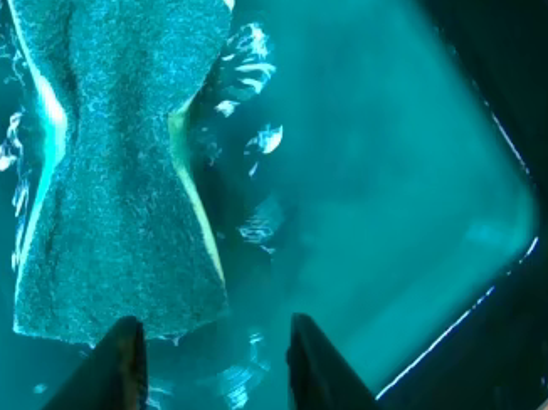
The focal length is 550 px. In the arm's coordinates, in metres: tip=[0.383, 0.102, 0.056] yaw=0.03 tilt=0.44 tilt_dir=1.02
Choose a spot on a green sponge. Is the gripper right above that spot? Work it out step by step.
Green sponge: pixel (121, 19)
Spot straight below the gripper: (176, 281)
Gap right in the image ≈ -0.012 m
Gap up in the image ≈ 0.060 m
Image right, in the arm's axes = (cos(yaw), sin(yaw)) = (cos(0.03), sin(0.03)) = (1.000, 0.030)
Image up, in the arm's axes = (-sin(yaw), cos(yaw)) = (-0.030, 1.000)
Move = gap right × image right + gap up × image up = -0.012 × (1.000, 0.030) + 0.060 × (-0.030, 1.000) = (-0.014, 0.060) m
New position = tip + move = (0.383, 0.102) + (-0.014, 0.060) = (0.369, 0.162) m
Distance to move = √((-0.014)² + 0.060²) = 0.062 m
Lined up (within 0.02 m)? 0.062 ≥ 0.02, so no
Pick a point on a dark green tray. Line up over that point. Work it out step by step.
Dark green tray: pixel (479, 383)
Spot straight below the gripper: (176, 281)
Gap right in the image ≈ 0.096 m
Gap up in the image ≈ -0.043 m
Image right, in the arm's axes = (cos(yaw), sin(yaw)) = (cos(0.03), sin(0.03)) = (1.000, 0.030)
Image up, in the arm's axes = (-sin(yaw), cos(yaw)) = (-0.030, 1.000)
Move = gap right × image right + gap up × image up = 0.096 × (1.000, 0.030) + (-0.043) × (-0.030, 1.000) = (0.097, -0.040) m
New position = tip + move = (0.383, 0.102) + (0.097, -0.040) = (0.480, 0.062) m
Distance to move = √(0.097² + (-0.040)²) = 0.105 m
Already lined up (within 0.02 m)? 0.105 ≥ 0.02, so no
